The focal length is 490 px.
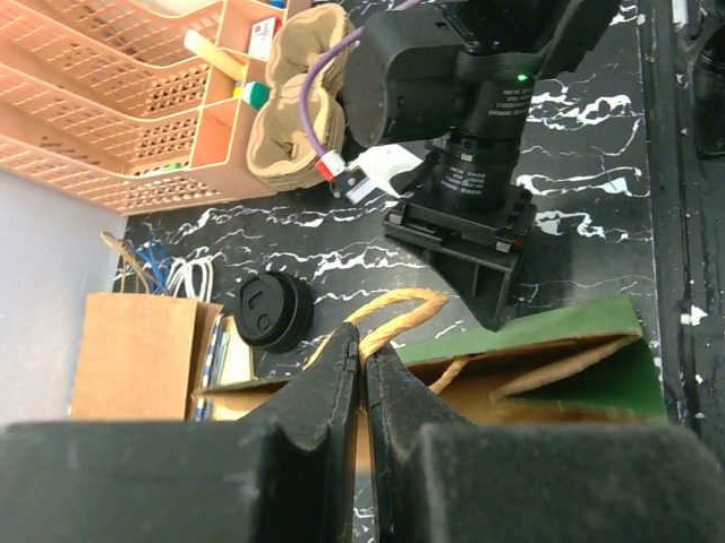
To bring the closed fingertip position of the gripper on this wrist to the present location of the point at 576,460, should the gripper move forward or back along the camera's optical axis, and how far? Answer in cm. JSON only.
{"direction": "back", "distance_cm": 11.8}

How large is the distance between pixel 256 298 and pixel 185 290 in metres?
0.163

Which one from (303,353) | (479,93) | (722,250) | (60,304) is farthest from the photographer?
(60,304)

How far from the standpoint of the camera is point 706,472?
0.031 metres

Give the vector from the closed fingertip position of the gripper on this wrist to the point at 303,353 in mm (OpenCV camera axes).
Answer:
(-63, 69, 377)

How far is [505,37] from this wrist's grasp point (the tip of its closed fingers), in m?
0.196

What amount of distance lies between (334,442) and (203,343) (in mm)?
527

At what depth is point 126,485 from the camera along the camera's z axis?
3.1 cm

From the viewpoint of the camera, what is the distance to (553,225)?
429 millimetres

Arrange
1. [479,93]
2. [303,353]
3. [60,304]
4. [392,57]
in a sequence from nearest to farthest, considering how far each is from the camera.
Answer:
[392,57]
[479,93]
[303,353]
[60,304]

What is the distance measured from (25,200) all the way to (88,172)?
0.116m

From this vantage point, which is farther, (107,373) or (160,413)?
(107,373)

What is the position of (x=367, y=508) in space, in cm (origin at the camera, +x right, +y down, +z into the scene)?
(0.5, 21.7, 44.3)

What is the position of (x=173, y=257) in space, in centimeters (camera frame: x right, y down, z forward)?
(-26.0, -1.9, 67.7)

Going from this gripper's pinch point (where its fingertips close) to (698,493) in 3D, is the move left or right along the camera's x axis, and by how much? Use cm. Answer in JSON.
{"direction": "right", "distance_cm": 2.1}

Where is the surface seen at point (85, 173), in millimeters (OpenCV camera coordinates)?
(-352, -124, 623)

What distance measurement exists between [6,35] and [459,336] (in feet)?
2.219

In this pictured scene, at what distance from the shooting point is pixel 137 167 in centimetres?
77.3

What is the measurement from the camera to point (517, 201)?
0.359 metres

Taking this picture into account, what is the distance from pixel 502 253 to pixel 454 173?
6.6cm

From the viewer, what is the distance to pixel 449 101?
278mm

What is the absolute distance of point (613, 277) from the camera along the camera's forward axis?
39.3 centimetres

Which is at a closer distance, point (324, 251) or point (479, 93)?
point (479, 93)

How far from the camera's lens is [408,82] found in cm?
25.9

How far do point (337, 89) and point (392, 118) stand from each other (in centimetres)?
30.9

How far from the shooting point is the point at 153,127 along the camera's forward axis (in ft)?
2.556
